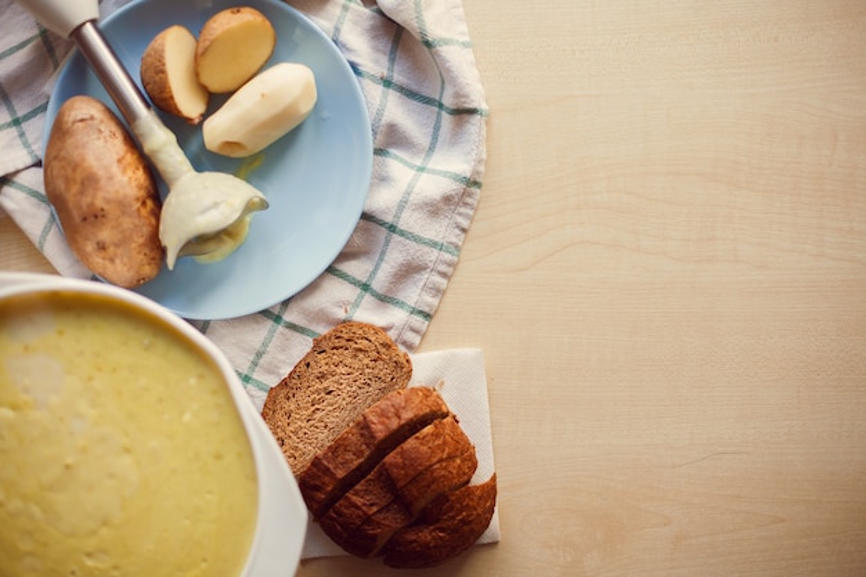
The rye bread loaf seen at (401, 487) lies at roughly eighty-four centimetres from the camera.
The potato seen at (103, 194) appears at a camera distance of eighty-three centimetres.
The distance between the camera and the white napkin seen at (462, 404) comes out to ninety centimetres.
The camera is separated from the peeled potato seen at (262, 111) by eighty-six centimetres.
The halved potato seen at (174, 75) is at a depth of eighty-five centimetres.
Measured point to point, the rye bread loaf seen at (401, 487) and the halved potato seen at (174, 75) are thirty-three centimetres apart.
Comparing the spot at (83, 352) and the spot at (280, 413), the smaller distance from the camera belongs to the spot at (83, 352).
